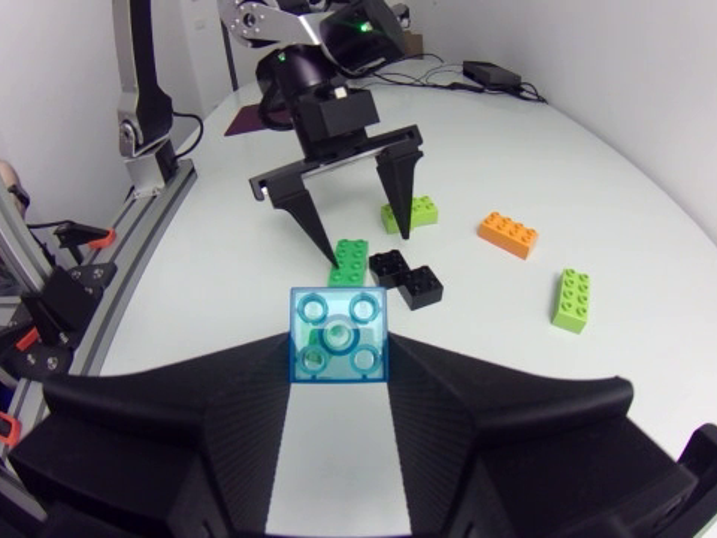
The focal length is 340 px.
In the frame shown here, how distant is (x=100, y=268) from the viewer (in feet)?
0.97

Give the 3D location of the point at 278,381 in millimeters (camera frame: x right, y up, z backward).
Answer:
(-21, -30, -84)

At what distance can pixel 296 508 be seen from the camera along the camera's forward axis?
0.598ft

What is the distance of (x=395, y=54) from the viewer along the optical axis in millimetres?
223

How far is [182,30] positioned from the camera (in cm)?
196.5

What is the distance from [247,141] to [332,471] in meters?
0.63

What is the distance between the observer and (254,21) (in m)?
0.22

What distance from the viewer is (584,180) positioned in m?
0.47

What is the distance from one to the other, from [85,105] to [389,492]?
1.75 metres

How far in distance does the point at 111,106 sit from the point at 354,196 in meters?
1.64

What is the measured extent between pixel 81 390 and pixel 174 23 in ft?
9.62

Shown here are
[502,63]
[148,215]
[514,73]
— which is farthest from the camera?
[502,63]

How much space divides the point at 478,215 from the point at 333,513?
35.8 centimetres

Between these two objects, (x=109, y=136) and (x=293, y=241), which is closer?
(x=293, y=241)

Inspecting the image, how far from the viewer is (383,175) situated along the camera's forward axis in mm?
302

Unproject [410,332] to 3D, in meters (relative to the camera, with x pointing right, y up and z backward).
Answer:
(0.044, -0.054, -0.286)

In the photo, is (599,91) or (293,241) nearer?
(293,241)

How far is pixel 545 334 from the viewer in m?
0.27

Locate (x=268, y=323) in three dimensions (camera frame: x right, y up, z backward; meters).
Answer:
(-0.082, -0.050, -0.300)

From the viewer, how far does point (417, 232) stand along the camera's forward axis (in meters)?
0.39

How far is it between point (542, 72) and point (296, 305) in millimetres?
1071

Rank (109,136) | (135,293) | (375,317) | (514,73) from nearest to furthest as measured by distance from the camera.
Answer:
(375,317), (135,293), (514,73), (109,136)

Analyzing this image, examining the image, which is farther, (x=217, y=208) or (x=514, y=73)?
(x=514, y=73)
